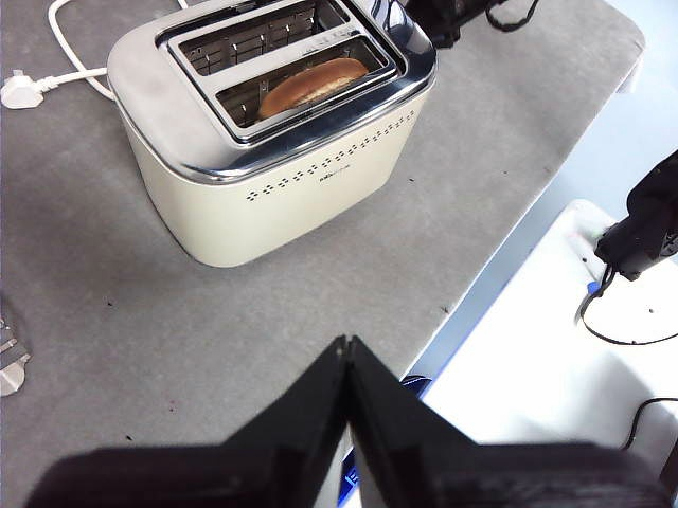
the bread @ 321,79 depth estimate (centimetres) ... 37.1
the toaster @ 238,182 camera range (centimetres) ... 33.3
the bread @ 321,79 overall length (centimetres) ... 9.0
